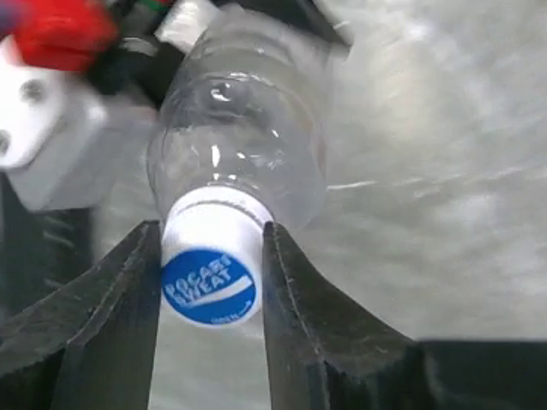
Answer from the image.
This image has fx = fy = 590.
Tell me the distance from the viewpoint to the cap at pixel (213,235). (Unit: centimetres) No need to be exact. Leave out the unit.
14
